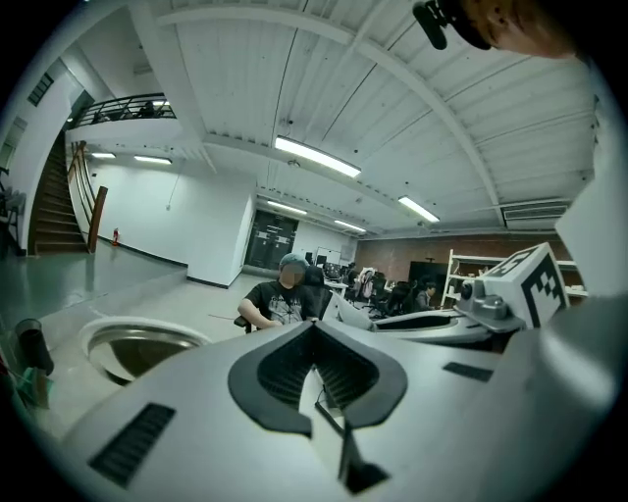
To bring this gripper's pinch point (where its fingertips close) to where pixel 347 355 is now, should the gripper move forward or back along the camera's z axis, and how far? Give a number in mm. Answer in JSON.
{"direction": "back", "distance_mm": 42}

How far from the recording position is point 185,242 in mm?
2825

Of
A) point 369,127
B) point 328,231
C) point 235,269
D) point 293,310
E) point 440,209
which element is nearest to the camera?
point 293,310

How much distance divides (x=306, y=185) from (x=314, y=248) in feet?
6.228

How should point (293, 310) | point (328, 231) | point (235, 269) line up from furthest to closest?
point (328, 231) → point (235, 269) → point (293, 310)

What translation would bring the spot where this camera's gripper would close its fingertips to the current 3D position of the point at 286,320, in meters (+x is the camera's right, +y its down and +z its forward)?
(-0.187, 0.417, 0.828)

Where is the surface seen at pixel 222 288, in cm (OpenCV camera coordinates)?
(-212.9, 90.3, 312.6)

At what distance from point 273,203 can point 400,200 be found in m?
3.146

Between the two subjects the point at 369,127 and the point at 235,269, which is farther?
the point at 235,269

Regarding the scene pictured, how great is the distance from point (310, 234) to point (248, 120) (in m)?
3.329

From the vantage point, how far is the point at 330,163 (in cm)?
177.7

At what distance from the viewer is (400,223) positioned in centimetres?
420.5

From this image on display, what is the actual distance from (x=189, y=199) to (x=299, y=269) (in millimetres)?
3519

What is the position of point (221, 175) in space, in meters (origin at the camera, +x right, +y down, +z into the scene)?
(-2.216, -1.839, 3.039)

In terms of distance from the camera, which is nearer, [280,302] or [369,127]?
[280,302]

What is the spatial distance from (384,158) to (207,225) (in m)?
3.783

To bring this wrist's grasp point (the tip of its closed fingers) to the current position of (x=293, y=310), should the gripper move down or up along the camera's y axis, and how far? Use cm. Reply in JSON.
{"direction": "down", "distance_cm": 37.4}

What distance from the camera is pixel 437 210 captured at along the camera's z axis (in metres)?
2.832

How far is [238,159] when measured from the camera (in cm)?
266.9

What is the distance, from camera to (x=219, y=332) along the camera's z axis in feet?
5.298

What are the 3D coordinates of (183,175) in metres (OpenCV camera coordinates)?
(-3.125, -1.842, 2.694)

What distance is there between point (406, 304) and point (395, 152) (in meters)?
2.915

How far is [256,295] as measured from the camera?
102.3 centimetres

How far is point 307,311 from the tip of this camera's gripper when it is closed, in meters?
1.029

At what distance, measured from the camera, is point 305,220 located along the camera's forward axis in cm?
449.1

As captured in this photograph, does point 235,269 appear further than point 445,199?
Yes

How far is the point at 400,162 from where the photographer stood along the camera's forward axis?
1877 mm
